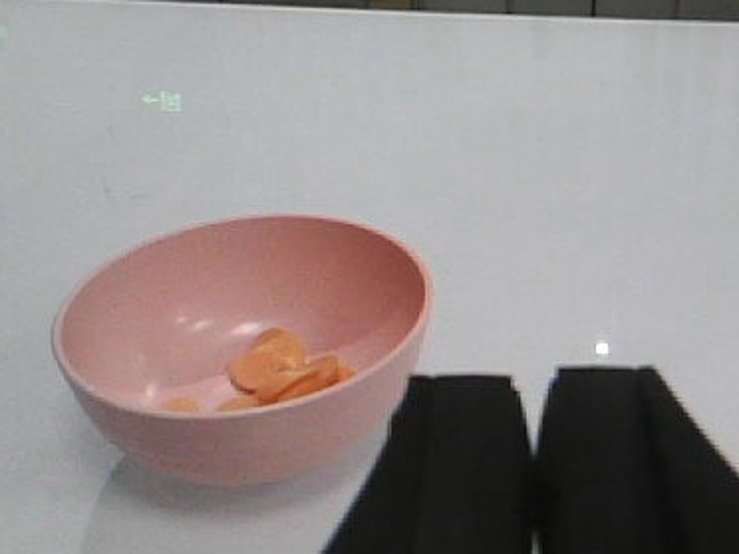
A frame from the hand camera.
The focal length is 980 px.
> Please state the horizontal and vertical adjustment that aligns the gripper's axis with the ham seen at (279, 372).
The gripper should go 3.9 in left and 5.7 in down.
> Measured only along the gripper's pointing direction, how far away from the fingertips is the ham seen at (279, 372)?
Estimated 9.9 in.
